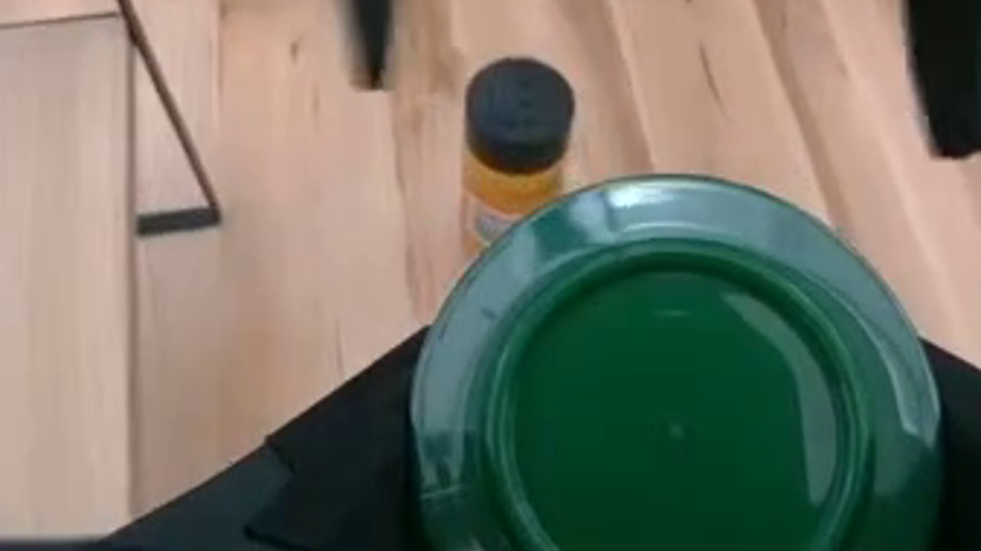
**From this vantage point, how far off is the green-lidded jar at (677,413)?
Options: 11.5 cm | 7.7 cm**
7.7 cm

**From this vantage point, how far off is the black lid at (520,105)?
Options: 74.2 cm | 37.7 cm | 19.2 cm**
37.7 cm

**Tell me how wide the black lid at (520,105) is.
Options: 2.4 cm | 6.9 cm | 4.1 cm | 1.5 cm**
4.1 cm

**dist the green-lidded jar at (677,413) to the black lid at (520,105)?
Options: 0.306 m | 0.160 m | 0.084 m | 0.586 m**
0.306 m

